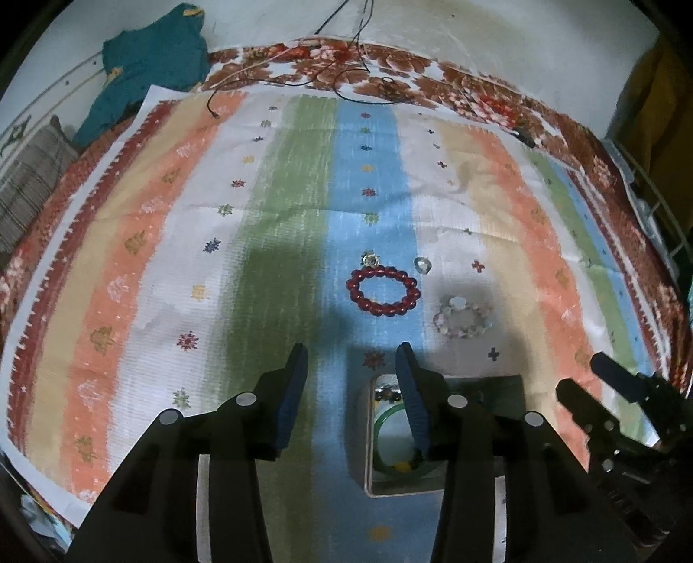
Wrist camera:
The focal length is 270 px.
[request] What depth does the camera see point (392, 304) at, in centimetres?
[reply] 28.2 centimetres
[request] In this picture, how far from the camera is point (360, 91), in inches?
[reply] 21.4 inches
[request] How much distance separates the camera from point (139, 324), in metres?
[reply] 0.221 metres
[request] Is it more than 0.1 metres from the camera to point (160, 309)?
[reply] Yes
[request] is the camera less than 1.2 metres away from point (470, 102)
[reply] Yes
